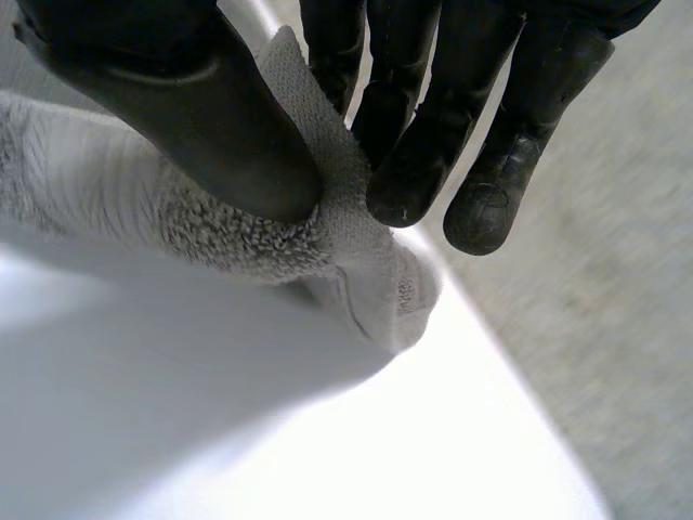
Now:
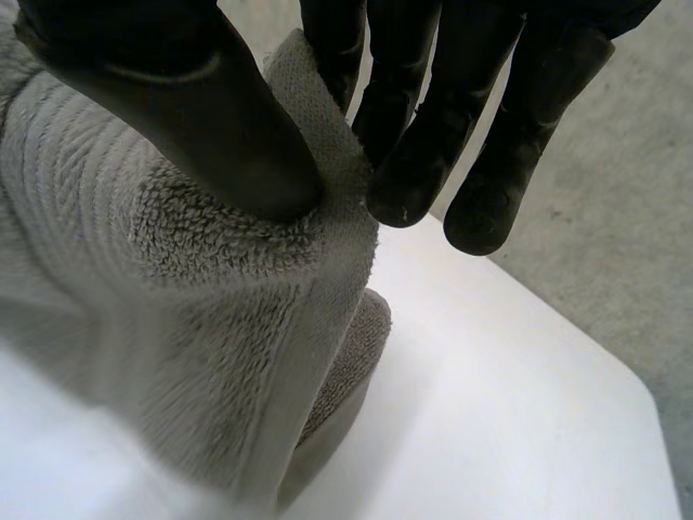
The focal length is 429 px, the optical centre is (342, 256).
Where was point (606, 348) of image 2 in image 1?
[579, 457]
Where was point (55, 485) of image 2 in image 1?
out of view
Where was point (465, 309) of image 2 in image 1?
[468, 381]
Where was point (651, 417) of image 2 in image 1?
out of view
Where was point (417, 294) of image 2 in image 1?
[427, 351]
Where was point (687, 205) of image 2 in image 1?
out of view
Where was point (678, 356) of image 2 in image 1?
[651, 489]
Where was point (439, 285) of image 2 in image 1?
[446, 344]
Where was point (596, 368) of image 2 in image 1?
[574, 482]
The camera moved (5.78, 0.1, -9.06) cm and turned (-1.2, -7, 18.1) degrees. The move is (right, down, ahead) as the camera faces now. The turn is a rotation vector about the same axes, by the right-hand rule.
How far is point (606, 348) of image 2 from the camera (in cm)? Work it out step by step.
Match in image 1: (579, 457)
Lens distortion: small
With the camera's turn undone = (579, 457) rotated by (1.2, 7, -18.1) degrees = (705, 365)
Disparity in x = 705 - 606 = 99 px
Pixels from centre = 705 - 342 = 363 px
Depth = (focal length × move right - pixels from centre × move ahead) / disparity = (429 × 5.78 - 363 × (-9.06)) / 99 = (2479.62 - (-3288.78)) / 99 = 5768.4 / 99 = 58.3 cm
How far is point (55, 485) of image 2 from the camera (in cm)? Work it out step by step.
Match in image 1: out of view, so can't triangulate
Depth by eye ≈ 17.6 cm
